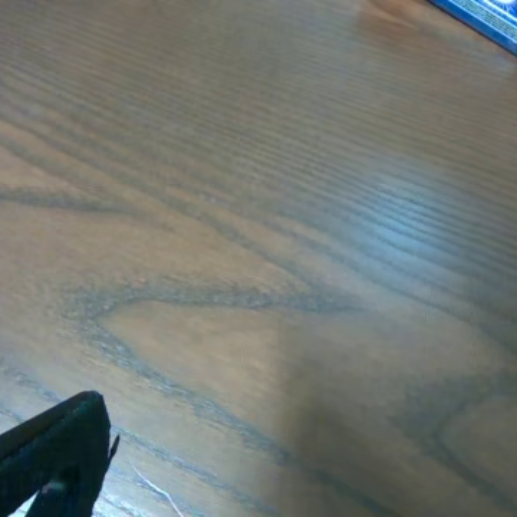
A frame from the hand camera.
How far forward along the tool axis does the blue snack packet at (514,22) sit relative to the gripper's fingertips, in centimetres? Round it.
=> 22 centimetres from the fingertips.
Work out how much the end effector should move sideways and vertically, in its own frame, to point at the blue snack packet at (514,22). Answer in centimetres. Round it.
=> It's 10 centimetres right and 8 centimetres up in the gripper's frame.
